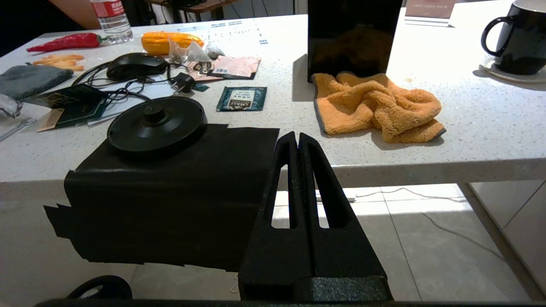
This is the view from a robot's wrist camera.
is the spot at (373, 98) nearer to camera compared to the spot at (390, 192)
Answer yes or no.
Yes
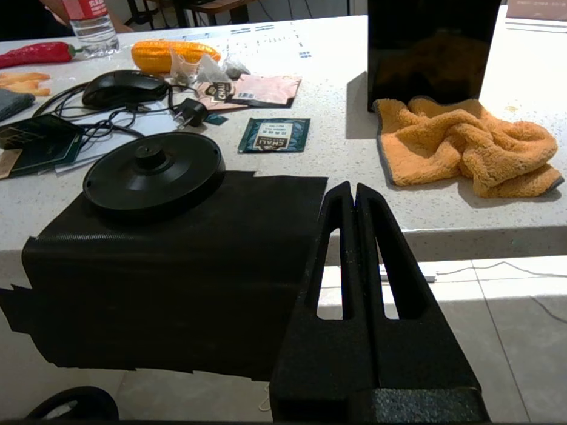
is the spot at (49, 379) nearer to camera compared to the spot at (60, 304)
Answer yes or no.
No
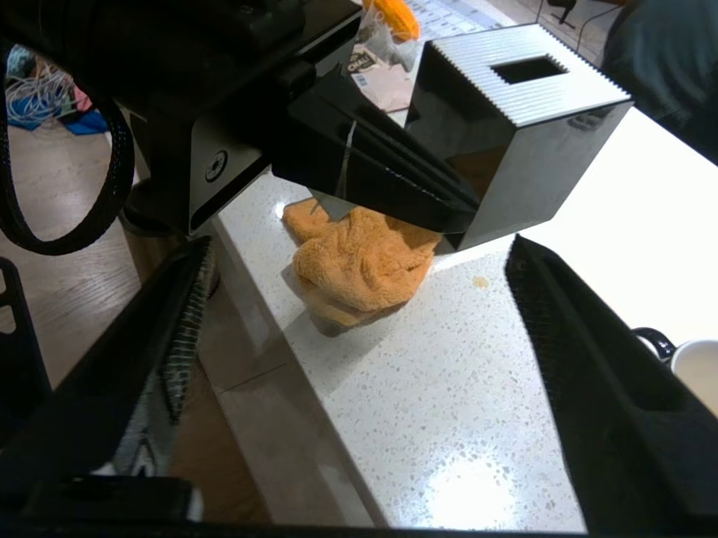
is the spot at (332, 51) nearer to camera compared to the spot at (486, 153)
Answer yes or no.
Yes
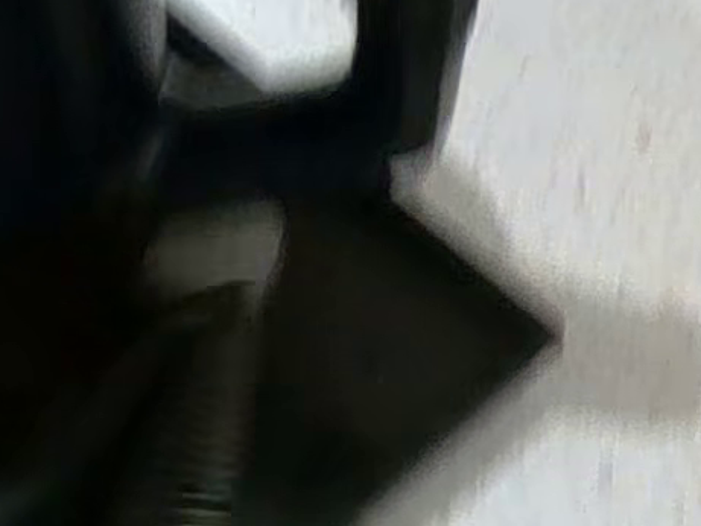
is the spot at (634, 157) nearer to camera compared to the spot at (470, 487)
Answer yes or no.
No
